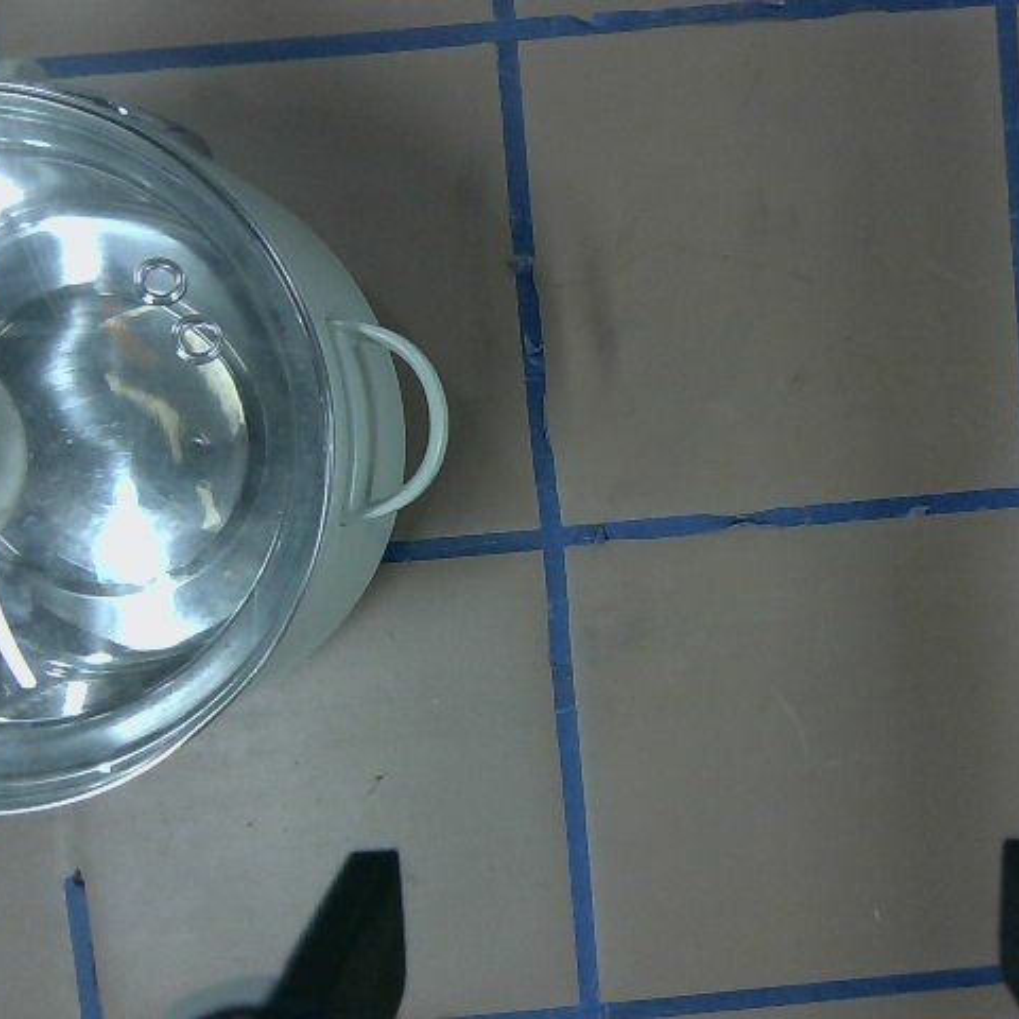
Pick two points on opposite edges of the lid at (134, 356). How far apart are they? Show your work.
True size: about 22.1 cm
Edges: (134, 122), (134, 769)
Size in pixels = 769 - 122 = 647 px
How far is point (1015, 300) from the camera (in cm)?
47.0
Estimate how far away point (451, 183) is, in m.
0.459
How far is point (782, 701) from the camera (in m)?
0.480
